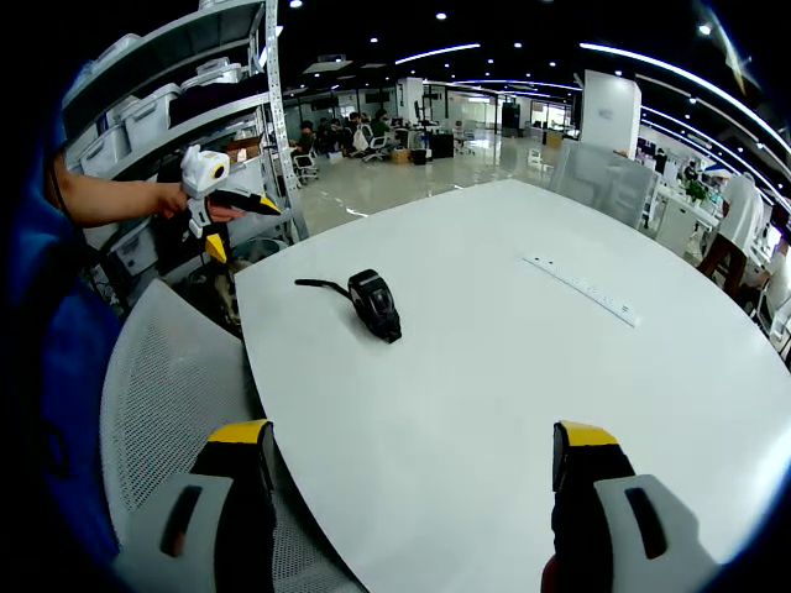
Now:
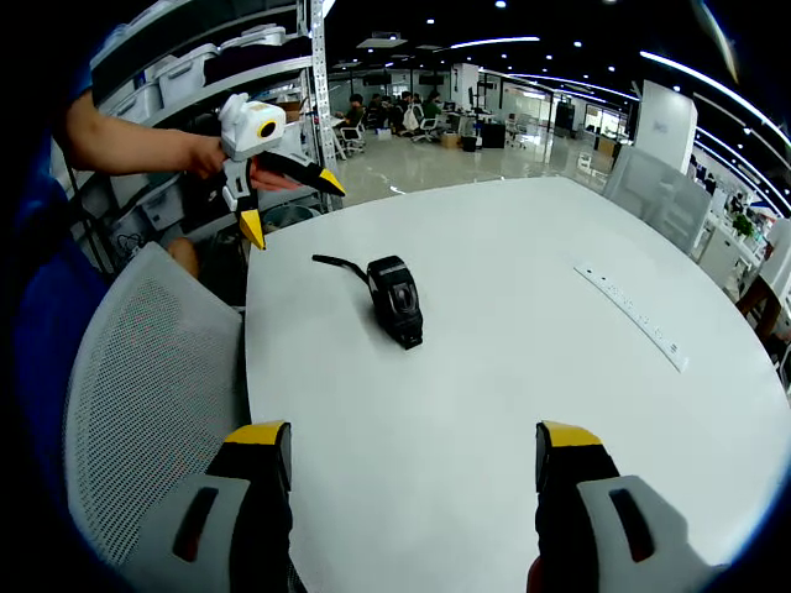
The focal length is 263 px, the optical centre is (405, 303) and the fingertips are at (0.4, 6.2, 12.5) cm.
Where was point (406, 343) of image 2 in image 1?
[388, 338]
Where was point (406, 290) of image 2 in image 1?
[383, 294]
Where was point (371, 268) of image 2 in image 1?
[352, 282]
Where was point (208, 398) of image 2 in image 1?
[226, 413]
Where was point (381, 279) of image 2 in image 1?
[362, 289]
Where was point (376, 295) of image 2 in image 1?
[358, 304]
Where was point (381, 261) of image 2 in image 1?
[359, 274]
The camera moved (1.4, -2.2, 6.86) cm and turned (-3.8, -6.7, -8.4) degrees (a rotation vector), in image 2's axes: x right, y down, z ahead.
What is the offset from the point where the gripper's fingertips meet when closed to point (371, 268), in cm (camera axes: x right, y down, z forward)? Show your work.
Same point in image 1: (352, 282)
Lens distortion: too large to triangulate
Depth ≈ 31.1 cm
Right of the camera = (x - centre x) · depth / focal length = (371 - 405) · 31.1 / 263 = -4.0 cm
Down from the camera = (y - centre y) · depth / focal length = (268 - 303) · 31.1 / 263 = -4.1 cm
Offset = (right, down, depth) - fingertips = (-4.0, -4.1, 31.1) - (0.4, 6.2, 12.5) = (-4.4, -10.3, 18.6) cm
Would the fingertips close on that exact spot? no
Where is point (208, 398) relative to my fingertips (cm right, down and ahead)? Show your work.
Same point in image 1: (226, 413)
Lens distortion: too large to triangulate
Depth ≈ 23.4 cm
Right of the camera ≈ -23.6 cm
Down from the camera ≈ 11.4 cm
Offset = (right, down, depth) - fingertips = (-23.6, 11.4, 23.4) - (0.4, 6.2, 12.5) = (-24.0, 5.2, 10.9) cm
Would the fingertips close on that exact spot? no
